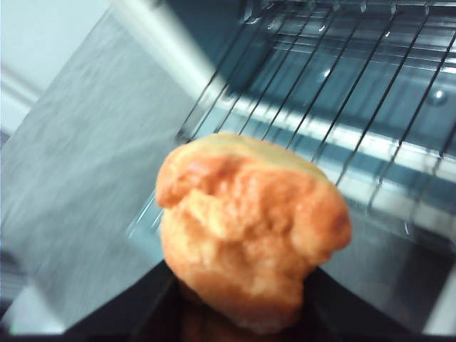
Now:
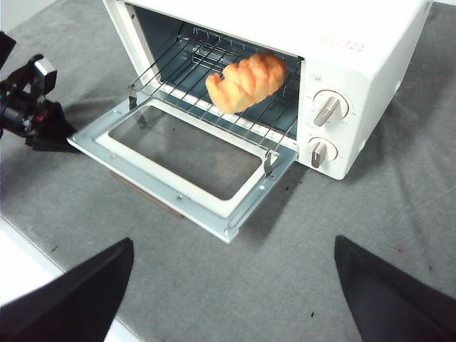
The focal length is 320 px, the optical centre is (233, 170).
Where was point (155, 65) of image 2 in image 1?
[217, 76]
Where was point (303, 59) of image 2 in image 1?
out of view
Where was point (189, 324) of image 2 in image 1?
out of view
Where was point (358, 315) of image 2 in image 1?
on the gripper
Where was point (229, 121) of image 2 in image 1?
[363, 148]
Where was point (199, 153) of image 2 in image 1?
hidden
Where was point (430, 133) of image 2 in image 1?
out of view
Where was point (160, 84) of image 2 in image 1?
[233, 101]
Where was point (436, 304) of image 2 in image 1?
on the gripper
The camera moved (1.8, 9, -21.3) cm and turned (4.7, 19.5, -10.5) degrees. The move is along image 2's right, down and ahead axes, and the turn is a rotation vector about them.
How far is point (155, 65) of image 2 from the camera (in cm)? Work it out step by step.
Match in image 1: (217, 76)
Lens distortion: small
With the camera's turn undone = (217, 76) rotated by (-4.7, -19.5, 10.5) degrees = (120, 87)
Disparity in x = 120 − 155 = -35 px
Pixels from centre = 120 − 233 = -113 px
Depth = (focal length × move right − pixels from centre × move ahead) ÷ disparity = (320 × 1.8 − (-113) × (-21.3)) ÷ (-35) = (576 − 2406.9) ÷ (-35) = -1830.9 ÷ (-35) = 52.3 cm
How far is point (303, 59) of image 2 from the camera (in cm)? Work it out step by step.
Match in image 1: out of view, so can't triangulate
Depth by eye ≈ 30.7 cm
